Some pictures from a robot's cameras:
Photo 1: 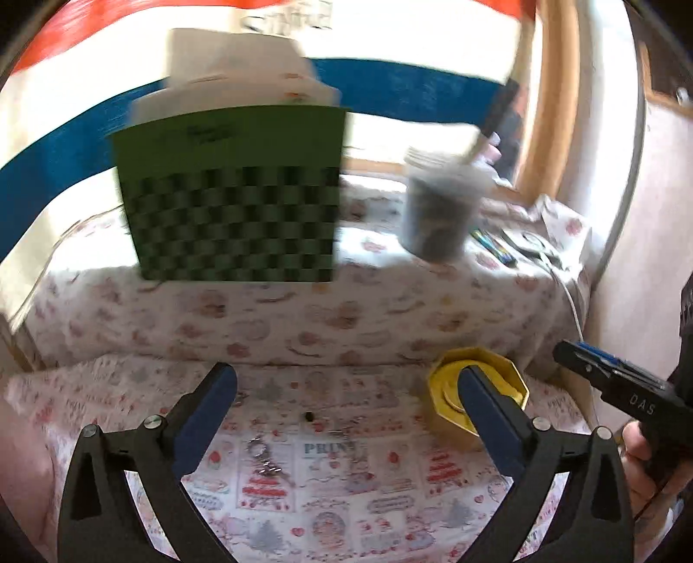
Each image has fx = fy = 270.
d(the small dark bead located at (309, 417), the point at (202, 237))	20.2 cm.
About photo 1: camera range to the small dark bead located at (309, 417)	25.5 cm.
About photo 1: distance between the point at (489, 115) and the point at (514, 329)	27.7 cm.
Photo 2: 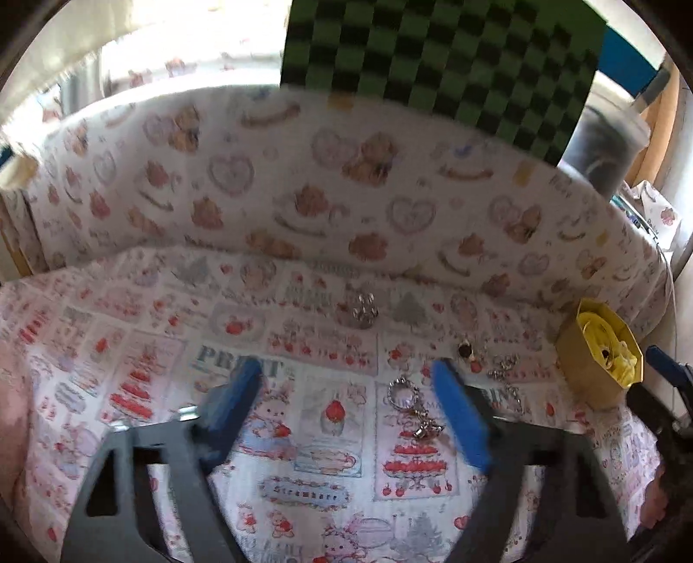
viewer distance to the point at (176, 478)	4.4 cm.
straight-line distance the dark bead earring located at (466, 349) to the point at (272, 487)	16.1 cm.
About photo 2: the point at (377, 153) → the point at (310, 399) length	15.2 cm.
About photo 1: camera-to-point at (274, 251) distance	18.7 cm.
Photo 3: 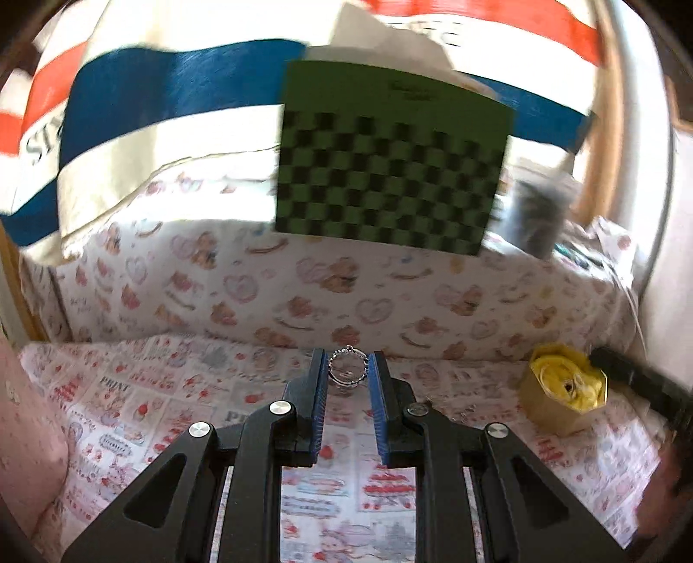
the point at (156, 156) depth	14.6 cm.
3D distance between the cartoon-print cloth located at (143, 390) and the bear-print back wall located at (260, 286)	16.7 cm.
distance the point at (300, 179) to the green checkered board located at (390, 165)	6.3 cm.
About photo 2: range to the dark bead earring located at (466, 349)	18.4 cm.
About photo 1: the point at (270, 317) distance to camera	25.7 cm.
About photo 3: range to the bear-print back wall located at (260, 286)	24.4 cm.
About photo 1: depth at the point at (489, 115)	17.4 cm.
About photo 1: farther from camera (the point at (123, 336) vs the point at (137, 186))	The point at (123, 336).
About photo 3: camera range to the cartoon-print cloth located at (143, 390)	19.6 cm.
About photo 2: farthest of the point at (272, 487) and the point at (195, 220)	The point at (195, 220).
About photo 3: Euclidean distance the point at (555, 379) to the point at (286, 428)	33.9 cm.
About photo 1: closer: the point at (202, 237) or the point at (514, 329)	The point at (202, 237).
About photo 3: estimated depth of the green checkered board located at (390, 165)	16.8 cm.
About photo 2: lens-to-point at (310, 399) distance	14.1 cm.
